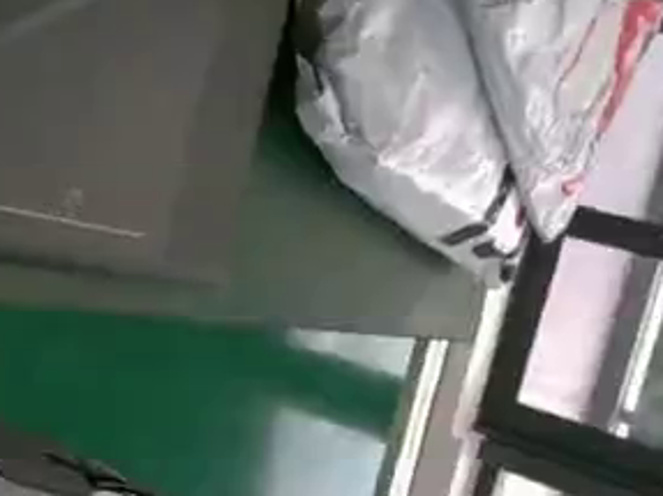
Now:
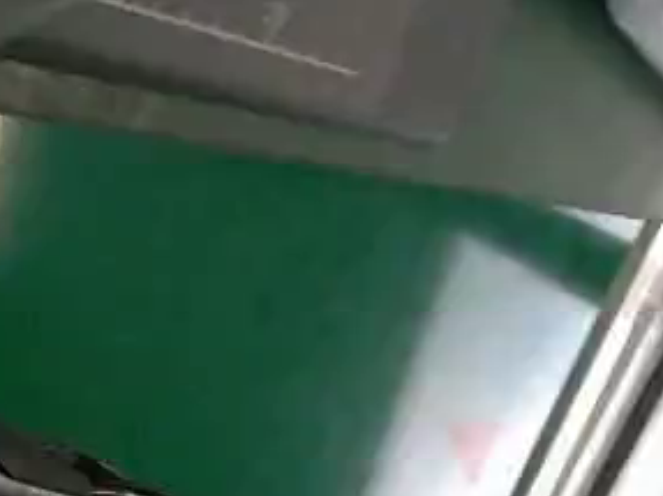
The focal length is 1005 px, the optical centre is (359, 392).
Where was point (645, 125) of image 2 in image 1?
[388, 261]
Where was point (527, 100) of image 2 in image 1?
[284, 248]
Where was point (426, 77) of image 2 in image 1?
[192, 233]
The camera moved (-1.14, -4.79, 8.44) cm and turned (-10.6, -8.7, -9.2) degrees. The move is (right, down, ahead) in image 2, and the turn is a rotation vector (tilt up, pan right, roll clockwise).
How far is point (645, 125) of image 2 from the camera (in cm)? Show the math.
Match in image 1: (388, 261)
Lens distortion: small
Corrected for the turn = (388, 261) rotated by (10.6, 8.7, 9.2) degrees = (585, 81)
Parallax in x = 585 - 645 = -60 px
Pixels from centre = 585 - 359 = 226 px
Depth = (focal length × move right - pixels from centre × move ahead) / parallax = (1005 × (-1.14) - 226 × 8.44) / (-60) = (-1145.7 - 1907.44) / (-60) = -3053.14 / (-60) = 50.9 cm
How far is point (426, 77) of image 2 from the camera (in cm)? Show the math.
Match in image 1: (192, 233)
Lens distortion: small
Corrected for the turn = (192, 233) rotated by (10.6, 8.7, 9.2) degrees = (385, 24)
Parallax in y = 24 - 77 = -53 px
Pixels from centre = 24 - 392 = -368 px
Depth = (focal length × move down - pixels from centre × move ahead) / parallax = (1005 × (-4.79) - (-368) × 8.44) / (-53) = (-4813.95 - (-3105.92)) / (-53) = -1708.03 / (-53) = 32.2 cm
